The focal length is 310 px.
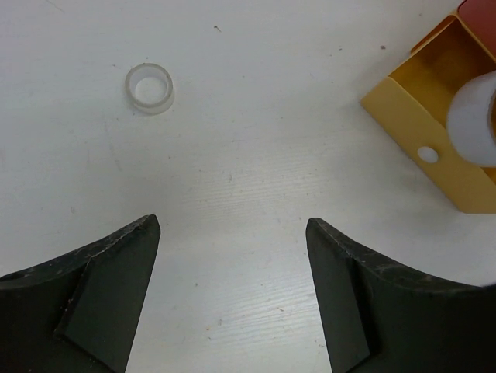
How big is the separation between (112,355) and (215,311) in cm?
22.6

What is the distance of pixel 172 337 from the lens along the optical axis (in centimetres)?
30.7

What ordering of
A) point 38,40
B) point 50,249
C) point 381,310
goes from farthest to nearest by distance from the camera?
1. point 38,40
2. point 50,249
3. point 381,310

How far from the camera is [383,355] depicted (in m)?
0.072

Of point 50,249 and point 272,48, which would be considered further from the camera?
point 272,48

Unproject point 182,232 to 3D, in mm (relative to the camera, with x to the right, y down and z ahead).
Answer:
(-62, 46, 322)

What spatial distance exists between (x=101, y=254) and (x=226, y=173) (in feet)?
0.803

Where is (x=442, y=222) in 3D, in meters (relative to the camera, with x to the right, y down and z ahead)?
(0.235, 0.039, 0.354)

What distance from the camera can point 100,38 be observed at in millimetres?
340

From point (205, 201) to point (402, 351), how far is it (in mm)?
274

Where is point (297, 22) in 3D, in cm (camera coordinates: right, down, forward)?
(6.7, -20.3, 36.8)

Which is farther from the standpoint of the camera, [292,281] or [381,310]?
[292,281]

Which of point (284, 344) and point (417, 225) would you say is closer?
point (284, 344)

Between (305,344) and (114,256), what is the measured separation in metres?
0.282

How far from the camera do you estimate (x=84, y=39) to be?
33.8 centimetres

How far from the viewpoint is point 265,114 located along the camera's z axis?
1.143ft

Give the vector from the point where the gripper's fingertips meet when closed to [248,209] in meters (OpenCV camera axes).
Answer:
(0.013, 0.004, 0.183)

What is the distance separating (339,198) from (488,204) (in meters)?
0.150

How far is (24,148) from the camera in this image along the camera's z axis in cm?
31.6

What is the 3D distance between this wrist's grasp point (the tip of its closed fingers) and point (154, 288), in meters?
0.201

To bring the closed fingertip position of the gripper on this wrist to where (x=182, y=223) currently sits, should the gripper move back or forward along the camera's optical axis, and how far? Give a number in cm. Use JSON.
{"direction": "forward", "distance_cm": 17.3}

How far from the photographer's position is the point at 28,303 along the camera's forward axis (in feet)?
0.203

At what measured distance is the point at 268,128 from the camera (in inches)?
13.64

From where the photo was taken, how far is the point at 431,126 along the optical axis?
0.301m

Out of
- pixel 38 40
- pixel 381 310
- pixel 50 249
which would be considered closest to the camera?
pixel 381 310

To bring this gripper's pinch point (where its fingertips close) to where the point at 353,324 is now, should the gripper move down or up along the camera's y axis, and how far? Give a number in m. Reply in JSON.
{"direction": "down", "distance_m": 0.022}

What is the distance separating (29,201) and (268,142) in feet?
0.849
